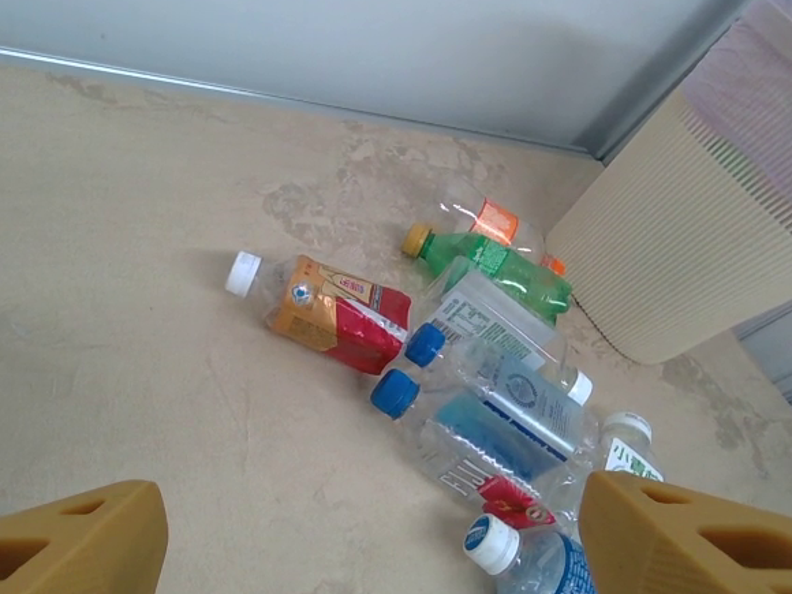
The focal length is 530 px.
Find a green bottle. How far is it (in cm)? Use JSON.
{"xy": [534, 286], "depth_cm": 48.3}
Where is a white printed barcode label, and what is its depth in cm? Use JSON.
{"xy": [458, 317], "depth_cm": 43.4}
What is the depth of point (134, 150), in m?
0.438
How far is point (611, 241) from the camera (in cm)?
56.0
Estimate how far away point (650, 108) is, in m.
0.898
